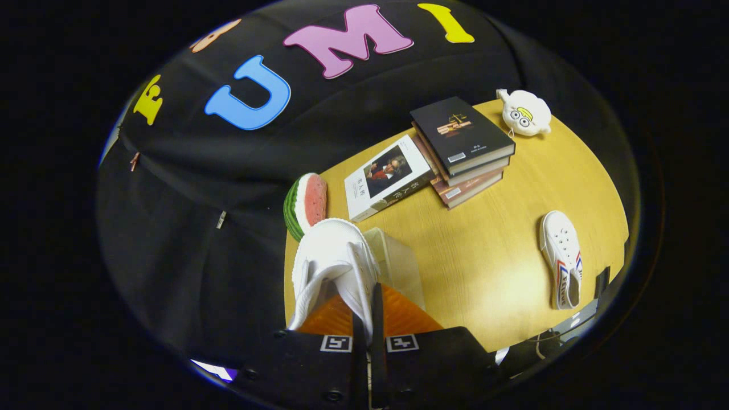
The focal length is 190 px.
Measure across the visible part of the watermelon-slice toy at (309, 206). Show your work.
Real size ≈ 13.4 cm
Opposite edges: (284, 206), (327, 206)
Size in pixels = 327 − 284 = 43 px
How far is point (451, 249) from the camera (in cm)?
37.1
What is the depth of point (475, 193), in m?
0.38
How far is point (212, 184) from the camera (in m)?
0.69
